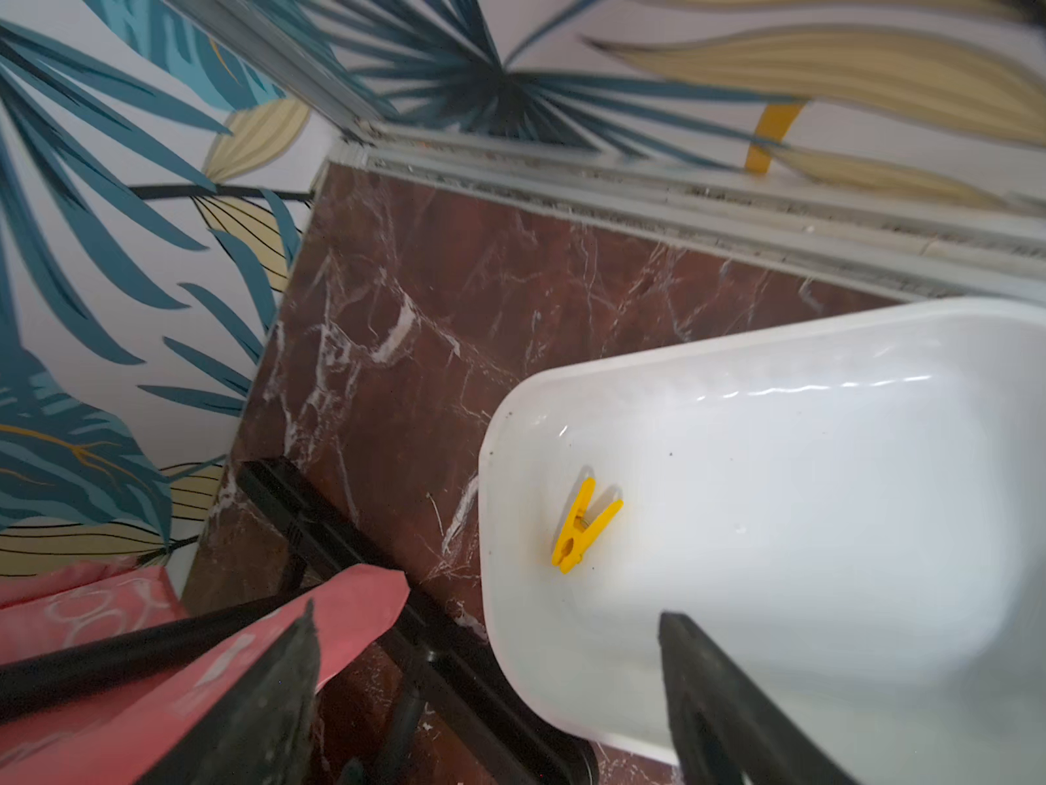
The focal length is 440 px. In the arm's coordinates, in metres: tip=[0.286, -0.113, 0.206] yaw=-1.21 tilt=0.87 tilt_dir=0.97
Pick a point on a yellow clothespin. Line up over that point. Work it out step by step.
Yellow clothespin: pixel (582, 533)
Spot straight below the gripper: (675, 548)
Offset right in the image ≈ -0.049 m
Offset up in the image ≈ 0.005 m
Image right, in the arm's axes = (cos(yaw), sin(yaw)) = (cos(-1.21), sin(-1.21)) = (0.353, -0.936)
Image up, in the arm's axes = (-sin(yaw), cos(yaw)) = (0.936, 0.353)
Move = offset right * image right + offset up * image up = -0.049 * (0.353, -0.936) + 0.005 * (0.936, 0.353) = (-0.013, 0.048) m
Goal = tip + move = (0.286, -0.113) + (-0.013, 0.048) = (0.273, -0.065) m
Length of the move = sqrt((-0.013)^2 + 0.048^2) = 0.050 m
Lined up to begin with (within 0.02 m)? 0.050 >= 0.02, so no
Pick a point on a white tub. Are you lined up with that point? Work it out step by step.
White tub: pixel (855, 511)
Spot straight below the gripper: (675, 548)
Offset right in the image ≈ 0.082 m
Offset up in the image ≈ 0.021 m
Image right, in the arm's axes = (cos(yaw), sin(yaw)) = (cos(-1.21), sin(-1.21)) = (0.353, -0.936)
Image up, in the arm's axes = (-sin(yaw), cos(yaw)) = (0.936, 0.353)
Move = offset right * image right + offset up * image up = 0.082 * (0.353, -0.936) + 0.021 * (0.936, 0.353) = (0.049, -0.069) m
Goal = tip + move = (0.286, -0.113) + (0.049, -0.069) = (0.335, -0.182) m
Length of the move = sqrt(0.049^2 + (-0.069)^2) = 0.085 m
Lined up (within 0.02 m)? 0.085 >= 0.02, so no
